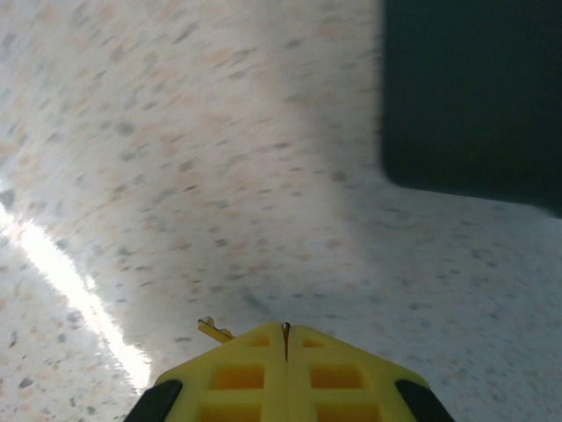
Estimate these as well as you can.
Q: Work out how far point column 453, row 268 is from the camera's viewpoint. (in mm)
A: approximately 140 millimetres
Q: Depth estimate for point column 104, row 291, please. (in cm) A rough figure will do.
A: approximately 11 centimetres
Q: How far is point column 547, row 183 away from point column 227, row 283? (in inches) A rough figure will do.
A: approximately 6 inches
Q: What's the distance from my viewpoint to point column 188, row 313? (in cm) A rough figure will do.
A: approximately 11 centimetres
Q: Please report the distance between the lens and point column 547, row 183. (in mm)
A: approximately 146 millimetres
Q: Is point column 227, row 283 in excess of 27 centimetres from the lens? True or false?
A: false
